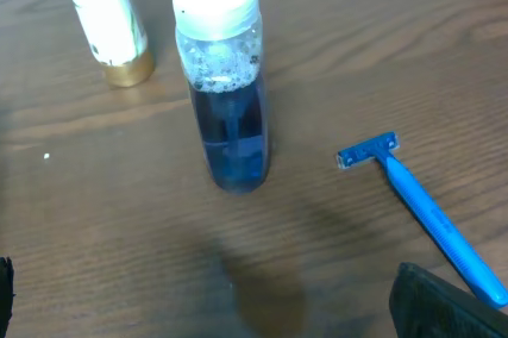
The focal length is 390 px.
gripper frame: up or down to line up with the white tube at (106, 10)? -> up
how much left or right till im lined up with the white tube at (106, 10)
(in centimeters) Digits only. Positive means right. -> -7.3
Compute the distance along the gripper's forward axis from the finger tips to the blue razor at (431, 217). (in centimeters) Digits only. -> 10.6
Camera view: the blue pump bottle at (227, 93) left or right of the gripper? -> right
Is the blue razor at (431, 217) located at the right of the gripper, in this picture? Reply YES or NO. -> YES
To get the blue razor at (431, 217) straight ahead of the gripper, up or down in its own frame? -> down
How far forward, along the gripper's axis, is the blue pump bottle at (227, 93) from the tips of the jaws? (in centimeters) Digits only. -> 11.5
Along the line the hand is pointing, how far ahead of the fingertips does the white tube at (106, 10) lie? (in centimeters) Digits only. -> 24.2
